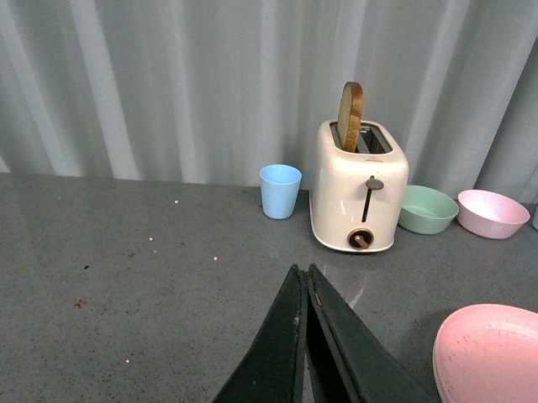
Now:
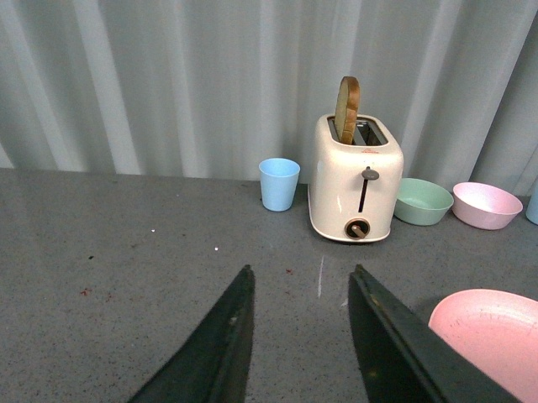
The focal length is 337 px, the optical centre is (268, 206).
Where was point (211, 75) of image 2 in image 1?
[211, 79]
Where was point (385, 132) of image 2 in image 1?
[389, 139]
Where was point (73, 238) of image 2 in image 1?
[68, 246]
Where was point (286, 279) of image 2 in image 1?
hidden
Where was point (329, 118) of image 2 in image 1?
[331, 124]
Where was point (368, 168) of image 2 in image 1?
[372, 177]
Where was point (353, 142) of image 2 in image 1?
[356, 149]
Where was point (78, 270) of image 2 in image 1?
[73, 281]
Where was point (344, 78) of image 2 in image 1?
[347, 83]
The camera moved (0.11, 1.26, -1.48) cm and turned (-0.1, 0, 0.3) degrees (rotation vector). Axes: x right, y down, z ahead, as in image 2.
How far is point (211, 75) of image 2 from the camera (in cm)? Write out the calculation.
Match in image 1: (211, 79)
Lens distortion: small
Corrected for the turn = (211, 79) rotated by (0.1, 0, -0.3) degrees = (210, 79)
Shift in y = 79 - 75 = 4 px, too small to triangulate
Depth by eye ≈ 65.6 cm
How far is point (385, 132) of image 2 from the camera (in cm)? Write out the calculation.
Match in image 1: (389, 139)
Lens distortion: small
Corrected for the turn = (389, 139) rotated by (0.1, 0, -0.3) degrees = (389, 138)
Shift in y = 138 - 132 = 6 px, too small to triangulate
Depth by eye ≈ 60.9 cm
